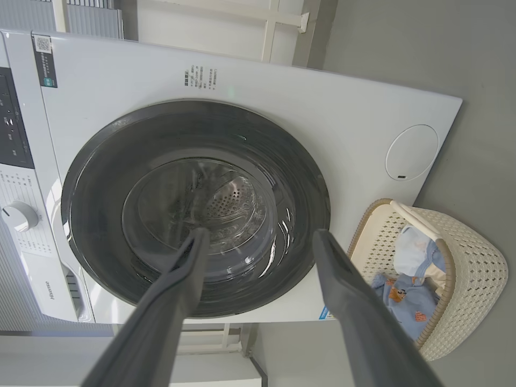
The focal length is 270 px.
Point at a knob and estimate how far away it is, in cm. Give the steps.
Pixel: (20, 216)
Edges: (12, 202), (28, 229)
Size in the image = sqrt((28 - 12)^2 + (229 - 202)^2) = 31 px
True size ≈ 5.5 cm
Depth = focal length * true size / size in the image = 270 * 5.5 / 31 = 47.9 cm
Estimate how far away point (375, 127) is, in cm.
46.2
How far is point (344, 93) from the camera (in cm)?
42.7
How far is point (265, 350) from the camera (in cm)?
154.6
